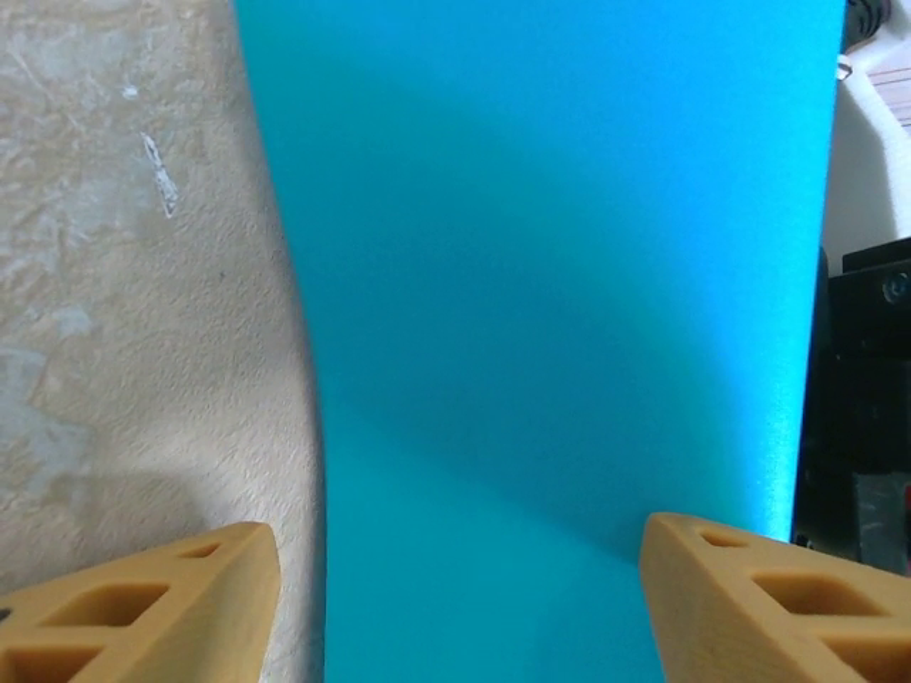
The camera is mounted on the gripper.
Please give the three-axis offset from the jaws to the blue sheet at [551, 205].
0.016 meters to the right, 0.051 meters up and 0.025 meters forward, relative to the hand.

